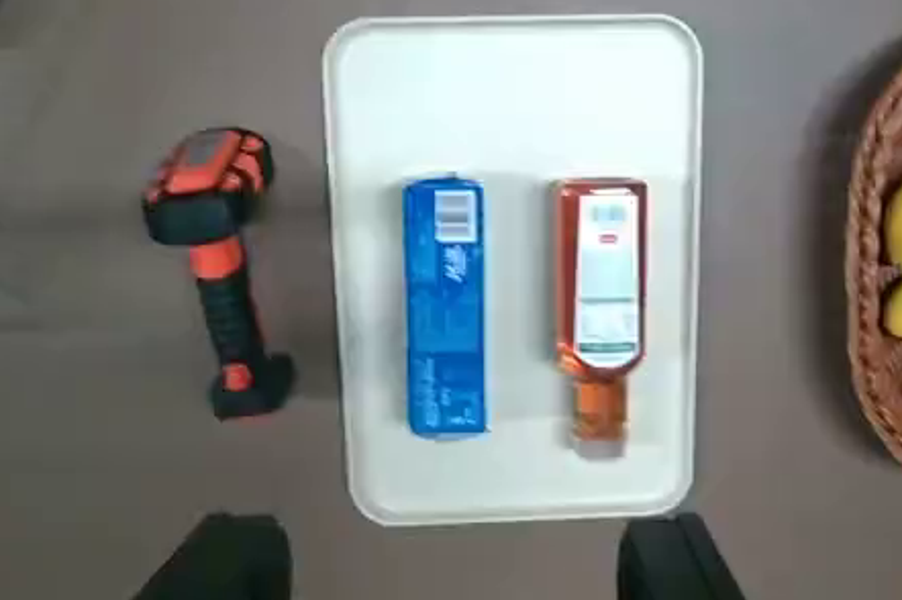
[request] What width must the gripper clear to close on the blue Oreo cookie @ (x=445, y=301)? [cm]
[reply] 5.2 cm
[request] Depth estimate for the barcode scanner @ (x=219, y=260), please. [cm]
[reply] 49.1 cm
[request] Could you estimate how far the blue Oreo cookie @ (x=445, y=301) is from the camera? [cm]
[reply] 53.0 cm
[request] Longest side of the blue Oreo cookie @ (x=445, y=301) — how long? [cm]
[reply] 17.8 cm
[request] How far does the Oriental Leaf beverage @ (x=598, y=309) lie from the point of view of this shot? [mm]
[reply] 531 mm
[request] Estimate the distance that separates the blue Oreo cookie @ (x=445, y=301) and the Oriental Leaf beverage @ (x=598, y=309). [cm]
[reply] 10.3 cm
